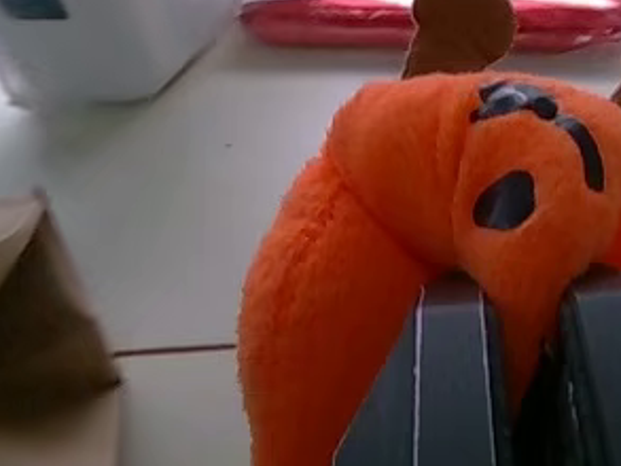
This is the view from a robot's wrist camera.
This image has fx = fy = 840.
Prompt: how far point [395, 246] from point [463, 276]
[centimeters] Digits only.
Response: 1.2

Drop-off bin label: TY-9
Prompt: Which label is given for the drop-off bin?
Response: TY-9

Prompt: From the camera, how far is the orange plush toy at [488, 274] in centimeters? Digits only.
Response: 9.0

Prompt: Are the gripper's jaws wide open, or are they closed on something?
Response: The jaws are closed on part of the soft orange fabric.

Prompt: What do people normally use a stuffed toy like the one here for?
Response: It is normally used for playing with or cuddling.

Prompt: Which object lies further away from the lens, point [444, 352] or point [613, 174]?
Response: point [613, 174]

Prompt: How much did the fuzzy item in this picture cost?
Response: I can't tell its price from the photo.

